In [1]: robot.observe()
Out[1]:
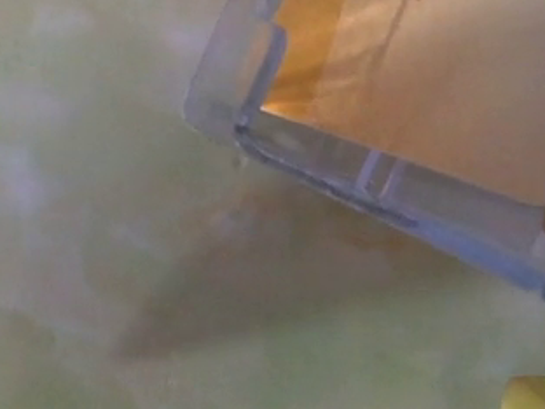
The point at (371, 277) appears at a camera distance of 108mm.
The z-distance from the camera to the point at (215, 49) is 100mm.
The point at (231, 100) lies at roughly 101mm from the camera.
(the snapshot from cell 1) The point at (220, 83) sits 101mm from the camera.
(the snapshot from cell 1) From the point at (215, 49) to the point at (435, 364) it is 60mm.
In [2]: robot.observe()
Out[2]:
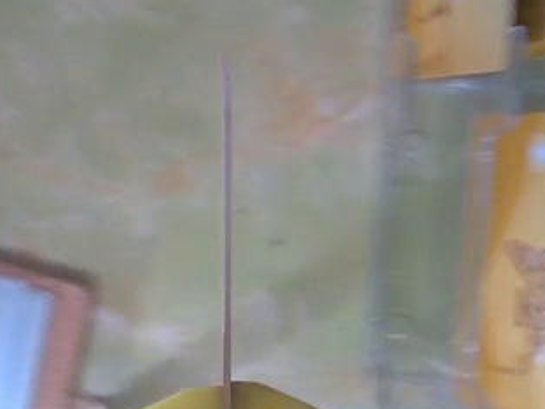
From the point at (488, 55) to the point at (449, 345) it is 101mm.
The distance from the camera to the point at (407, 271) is 238mm.
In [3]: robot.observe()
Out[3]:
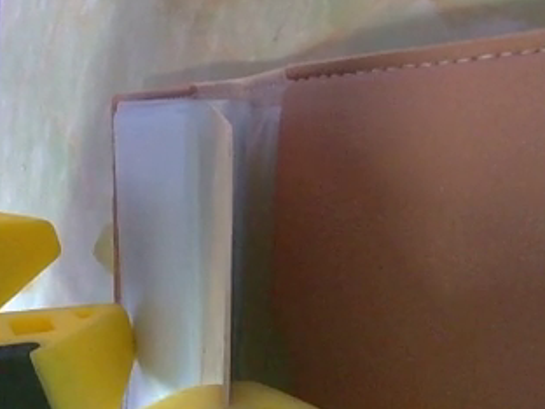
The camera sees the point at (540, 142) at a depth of 73mm.
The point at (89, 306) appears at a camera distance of 173mm.
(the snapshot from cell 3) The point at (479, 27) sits 92mm from the camera.
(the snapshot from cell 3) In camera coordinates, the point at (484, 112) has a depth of 78mm.
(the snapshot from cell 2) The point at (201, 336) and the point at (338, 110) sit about 93mm from each other.
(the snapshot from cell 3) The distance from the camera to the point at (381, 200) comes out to 94mm.
